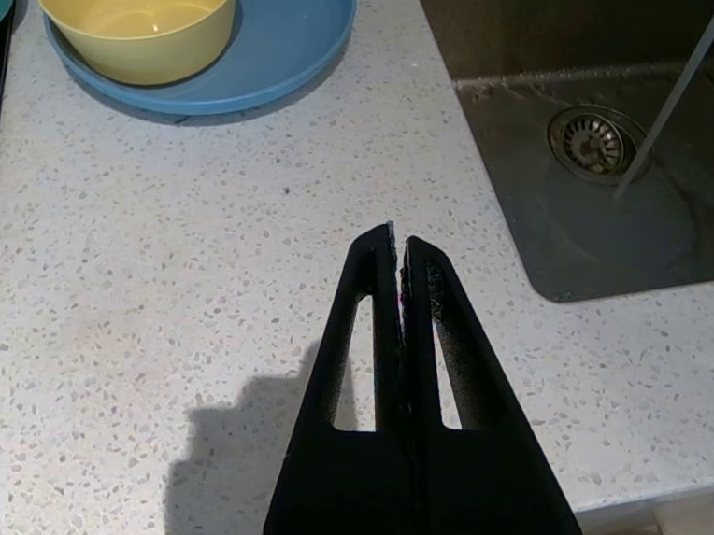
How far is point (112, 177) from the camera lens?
0.334 m

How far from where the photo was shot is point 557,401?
28.8 centimetres

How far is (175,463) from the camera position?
25.9 cm

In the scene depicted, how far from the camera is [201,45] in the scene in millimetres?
357

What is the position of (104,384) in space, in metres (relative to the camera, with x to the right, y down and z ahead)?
(-0.118, 0.055, 0.275)

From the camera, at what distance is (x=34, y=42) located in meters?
0.384

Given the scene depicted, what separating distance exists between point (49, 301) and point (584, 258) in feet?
1.596

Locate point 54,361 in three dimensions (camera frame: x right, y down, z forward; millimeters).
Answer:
(-143, 45, 278)

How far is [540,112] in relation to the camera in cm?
67.9

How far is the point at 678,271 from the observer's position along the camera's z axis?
0.586 metres

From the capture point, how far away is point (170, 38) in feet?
1.111

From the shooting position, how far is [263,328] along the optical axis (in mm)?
296

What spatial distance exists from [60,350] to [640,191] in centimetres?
56.9

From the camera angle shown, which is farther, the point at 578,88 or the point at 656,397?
the point at 578,88

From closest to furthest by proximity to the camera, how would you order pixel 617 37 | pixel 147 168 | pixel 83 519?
pixel 83 519 → pixel 147 168 → pixel 617 37

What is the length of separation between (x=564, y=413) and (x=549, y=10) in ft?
1.678

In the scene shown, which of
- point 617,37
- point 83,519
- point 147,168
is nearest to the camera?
point 83,519

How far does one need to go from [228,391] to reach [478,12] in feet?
1.702

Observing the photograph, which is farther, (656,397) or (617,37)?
(617,37)

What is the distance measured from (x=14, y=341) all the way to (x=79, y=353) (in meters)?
0.033

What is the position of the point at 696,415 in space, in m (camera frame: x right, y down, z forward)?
(0.162, 0.071, 0.290)

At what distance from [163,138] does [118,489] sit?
0.199 metres
